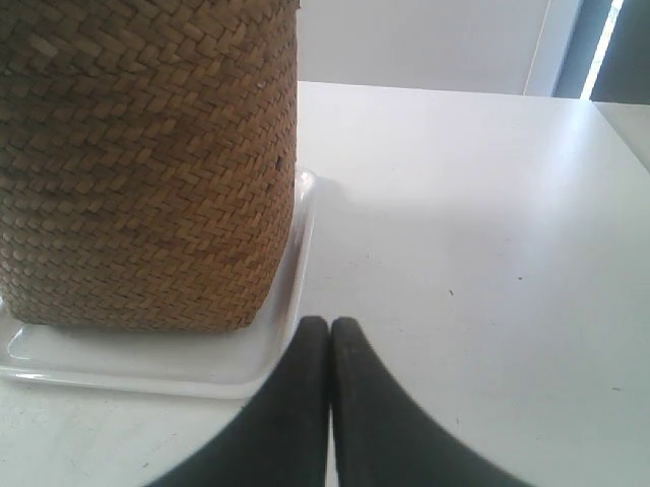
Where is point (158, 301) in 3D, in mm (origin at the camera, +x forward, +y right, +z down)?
(292, -96, 46)

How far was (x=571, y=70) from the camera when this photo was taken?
95.5cm

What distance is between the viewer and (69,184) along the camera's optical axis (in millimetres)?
233

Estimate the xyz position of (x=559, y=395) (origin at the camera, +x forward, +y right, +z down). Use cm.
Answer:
(31.1, 14.5, 10.6)

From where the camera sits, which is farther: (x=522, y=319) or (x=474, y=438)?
(x=522, y=319)

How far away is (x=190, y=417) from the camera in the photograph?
28.9 centimetres

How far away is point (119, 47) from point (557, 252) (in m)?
0.37

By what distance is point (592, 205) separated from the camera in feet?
1.59

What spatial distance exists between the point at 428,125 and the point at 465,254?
0.833 feet

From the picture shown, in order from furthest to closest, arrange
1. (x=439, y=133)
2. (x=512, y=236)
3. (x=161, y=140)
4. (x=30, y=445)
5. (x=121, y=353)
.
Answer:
1. (x=439, y=133)
2. (x=512, y=236)
3. (x=121, y=353)
4. (x=30, y=445)
5. (x=161, y=140)

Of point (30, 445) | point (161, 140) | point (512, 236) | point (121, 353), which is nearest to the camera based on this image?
point (161, 140)

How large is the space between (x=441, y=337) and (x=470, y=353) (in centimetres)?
2.2

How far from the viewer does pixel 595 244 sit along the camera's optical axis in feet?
1.43

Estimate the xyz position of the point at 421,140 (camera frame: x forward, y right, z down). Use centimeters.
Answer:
(58.8, 11.6, -9.7)

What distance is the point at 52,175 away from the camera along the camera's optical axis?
22.9 centimetres

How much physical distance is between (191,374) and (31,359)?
10.1cm

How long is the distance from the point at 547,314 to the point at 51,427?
32.9 centimetres

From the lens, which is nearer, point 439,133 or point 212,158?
point 212,158

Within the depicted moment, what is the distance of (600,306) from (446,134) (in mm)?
292

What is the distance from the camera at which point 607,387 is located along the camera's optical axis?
1.040 ft

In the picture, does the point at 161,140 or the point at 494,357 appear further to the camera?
the point at 494,357

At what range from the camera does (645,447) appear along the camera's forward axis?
11.16 inches

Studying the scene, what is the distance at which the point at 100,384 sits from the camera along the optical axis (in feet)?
1.00
